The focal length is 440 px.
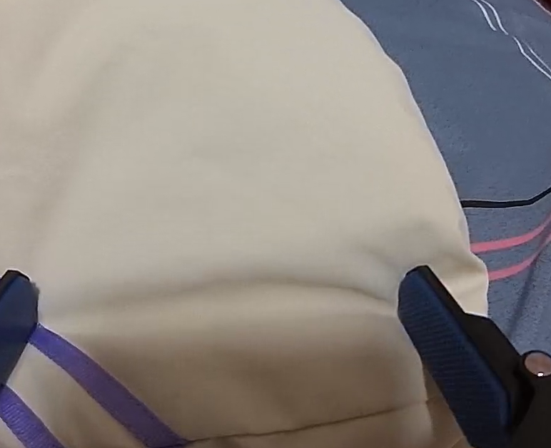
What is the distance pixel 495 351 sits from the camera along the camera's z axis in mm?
80

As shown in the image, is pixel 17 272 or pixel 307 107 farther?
pixel 307 107

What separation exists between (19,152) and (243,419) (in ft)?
0.309

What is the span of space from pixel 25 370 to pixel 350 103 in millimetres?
117

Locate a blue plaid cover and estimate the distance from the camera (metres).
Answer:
[547,82], 0.301 metres

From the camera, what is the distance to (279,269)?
0.349 ft

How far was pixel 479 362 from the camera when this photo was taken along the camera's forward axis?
7.8 centimetres

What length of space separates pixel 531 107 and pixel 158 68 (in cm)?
26.8

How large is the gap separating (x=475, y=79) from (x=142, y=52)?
0.241 meters

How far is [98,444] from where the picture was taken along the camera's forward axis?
0.086m

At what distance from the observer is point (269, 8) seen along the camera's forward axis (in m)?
0.143

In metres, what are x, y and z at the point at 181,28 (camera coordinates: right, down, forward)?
(-0.030, -0.063, 0.130)

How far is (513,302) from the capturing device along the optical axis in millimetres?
175

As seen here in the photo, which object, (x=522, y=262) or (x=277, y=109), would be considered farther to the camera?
(x=522, y=262)

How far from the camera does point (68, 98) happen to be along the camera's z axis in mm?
117

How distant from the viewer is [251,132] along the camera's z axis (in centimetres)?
12.2

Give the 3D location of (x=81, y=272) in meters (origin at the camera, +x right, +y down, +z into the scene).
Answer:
(-0.047, 0.013, 0.100)

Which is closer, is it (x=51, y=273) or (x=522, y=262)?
(x=51, y=273)
